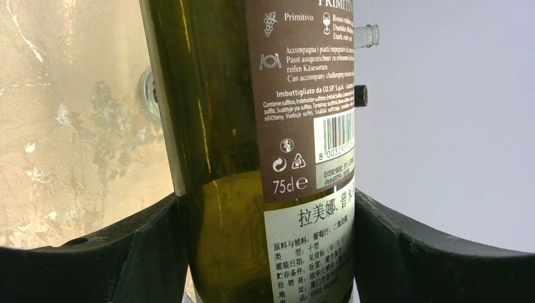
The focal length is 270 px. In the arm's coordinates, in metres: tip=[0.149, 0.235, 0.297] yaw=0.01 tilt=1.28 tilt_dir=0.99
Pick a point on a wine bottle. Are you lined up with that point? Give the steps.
Wine bottle: pixel (251, 57)
Going straight down, the gripper lands at: (28, 194)
Gap right in the picture ~ -0.069 m, ignoring height (the point only appears right of the landing spot because of the viewpoint)
Gap up in the picture ~ 0.047 m
Picture right, in the arm's axes = (cos(yaw), sin(yaw)) = (cos(0.01), sin(0.01)) = (1.000, 0.010)
Picture up, in the arm's axes = (-sin(yaw), cos(yaw)) = (-0.010, 1.000)
Move = gap right * picture right + gap up * picture up = -0.069 * (1.000, 0.010) + 0.047 * (-0.010, 1.000) = (-0.069, 0.046) m
Goal = tip + move = (0.149, 0.235) + (-0.069, 0.046) = (0.080, 0.281) m
Length of the move = sqrt((-0.069)**2 + 0.046**2) = 0.083 m
Lined up (within 0.02 m)? 0.083 >= 0.02, so no
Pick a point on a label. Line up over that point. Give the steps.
Label: pixel (299, 31)
Going straight down, the gripper lands at: (28, 194)
Gap right in the picture ~ -0.062 m, ignoring height (the point only appears right of the landing spot because of the viewpoint)
Gap up in the picture ~ 0.055 m
Picture right, in the arm's axes = (cos(yaw), sin(yaw)) = (cos(0.01), sin(0.01)) = (1.000, 0.010)
Picture up, in the arm's axes = (-sin(yaw), cos(yaw)) = (-0.010, 1.000)
Move = gap right * picture right + gap up * picture up = -0.062 * (1.000, 0.010) + 0.055 * (-0.010, 1.000) = (-0.063, 0.054) m
Goal = tip + move = (0.149, 0.235) + (-0.063, 0.054) = (0.086, 0.289) m
Length of the move = sqrt((-0.063)**2 + 0.054**2) = 0.083 m
Lined up already (within 0.02 m)? 0.083 >= 0.02, so no
